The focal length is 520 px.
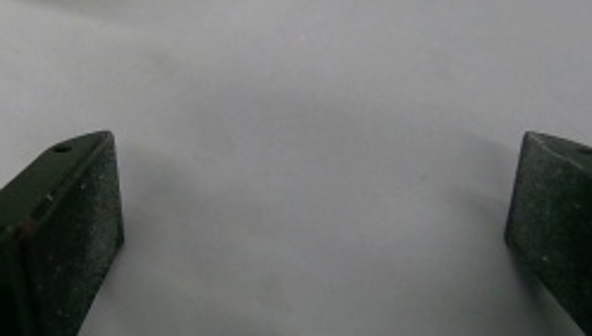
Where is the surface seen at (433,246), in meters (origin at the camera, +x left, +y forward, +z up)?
(-0.027, 0.104, -0.015)

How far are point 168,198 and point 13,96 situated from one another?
4.5 cm

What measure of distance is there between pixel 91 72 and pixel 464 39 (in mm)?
89

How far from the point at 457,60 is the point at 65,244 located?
0.095 m

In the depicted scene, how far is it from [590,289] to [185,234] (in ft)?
0.226

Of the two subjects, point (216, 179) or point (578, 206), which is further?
point (216, 179)

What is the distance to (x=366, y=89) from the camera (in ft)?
0.389

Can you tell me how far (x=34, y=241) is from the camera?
6.1 cm

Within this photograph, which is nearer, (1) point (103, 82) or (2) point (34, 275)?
(2) point (34, 275)

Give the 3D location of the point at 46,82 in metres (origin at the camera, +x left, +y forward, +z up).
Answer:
(0.058, 0.116, 0.020)

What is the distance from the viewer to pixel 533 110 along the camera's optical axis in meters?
0.118

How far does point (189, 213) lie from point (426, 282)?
0.048m

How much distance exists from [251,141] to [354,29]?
0.129ft

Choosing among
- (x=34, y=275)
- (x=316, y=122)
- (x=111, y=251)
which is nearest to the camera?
(x=34, y=275)

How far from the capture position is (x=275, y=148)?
111mm

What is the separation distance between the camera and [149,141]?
0.363ft

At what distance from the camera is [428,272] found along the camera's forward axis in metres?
0.102

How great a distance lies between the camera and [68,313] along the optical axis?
0.070 meters

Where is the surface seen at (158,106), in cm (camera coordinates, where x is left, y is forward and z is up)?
(3.1, 11.5, 1.4)

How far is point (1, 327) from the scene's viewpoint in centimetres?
6.1

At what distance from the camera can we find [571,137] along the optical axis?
0.116 metres

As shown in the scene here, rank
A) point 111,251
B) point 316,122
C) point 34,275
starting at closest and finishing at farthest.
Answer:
point 34,275
point 111,251
point 316,122
